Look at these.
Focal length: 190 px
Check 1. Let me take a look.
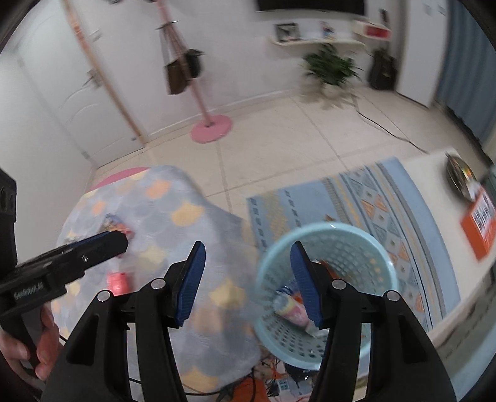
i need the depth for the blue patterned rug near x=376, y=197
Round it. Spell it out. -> sixty centimetres
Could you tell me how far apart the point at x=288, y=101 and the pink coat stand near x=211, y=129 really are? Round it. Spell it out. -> seventy-seven centimetres
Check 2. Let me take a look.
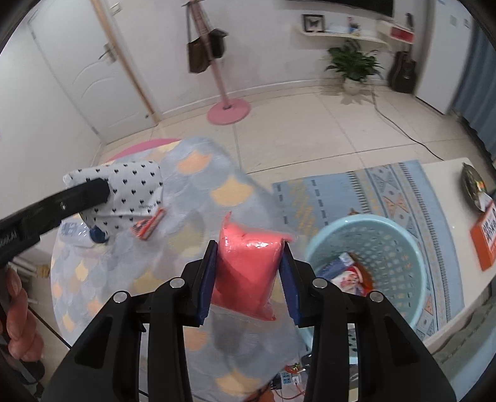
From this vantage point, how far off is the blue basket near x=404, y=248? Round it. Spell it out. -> twenty-eight centimetres
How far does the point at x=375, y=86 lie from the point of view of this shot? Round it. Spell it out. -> one hundred fifty-one centimetres
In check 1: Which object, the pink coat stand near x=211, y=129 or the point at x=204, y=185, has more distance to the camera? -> the pink coat stand near x=211, y=129
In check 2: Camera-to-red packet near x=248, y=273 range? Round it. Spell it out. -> ten centimetres
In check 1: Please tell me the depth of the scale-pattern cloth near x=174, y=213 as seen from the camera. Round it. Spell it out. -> thirty-two centimetres
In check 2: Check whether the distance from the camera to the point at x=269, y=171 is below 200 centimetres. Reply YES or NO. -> YES
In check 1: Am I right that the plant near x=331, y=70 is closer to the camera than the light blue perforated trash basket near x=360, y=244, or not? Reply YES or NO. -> NO
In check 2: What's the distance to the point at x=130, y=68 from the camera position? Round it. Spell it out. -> one hundred fifteen centimetres
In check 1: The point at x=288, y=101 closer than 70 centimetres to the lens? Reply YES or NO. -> NO
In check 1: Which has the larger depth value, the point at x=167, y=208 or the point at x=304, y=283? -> the point at x=167, y=208
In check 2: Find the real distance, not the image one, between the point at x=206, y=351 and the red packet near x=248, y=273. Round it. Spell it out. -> eighteen centimetres
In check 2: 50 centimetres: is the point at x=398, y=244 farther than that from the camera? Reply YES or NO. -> NO
